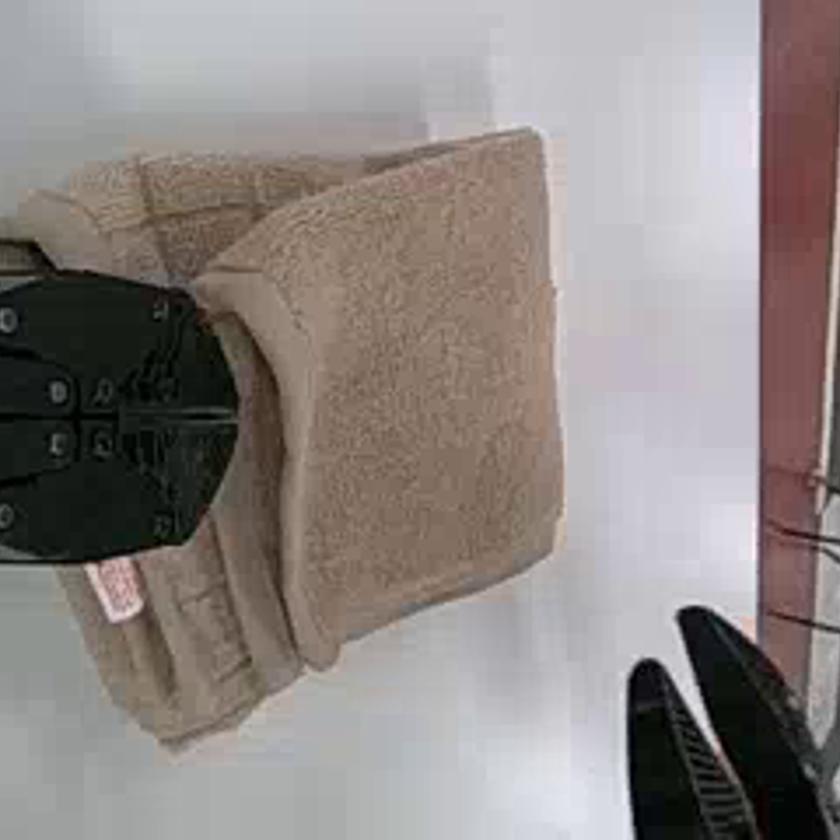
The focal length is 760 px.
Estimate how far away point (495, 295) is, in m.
0.278
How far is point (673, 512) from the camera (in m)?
0.549
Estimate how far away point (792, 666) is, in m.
3.938
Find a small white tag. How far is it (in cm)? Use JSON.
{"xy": [110, 582], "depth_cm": 21.6}
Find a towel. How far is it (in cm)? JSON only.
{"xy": [362, 264], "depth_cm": 23.3}
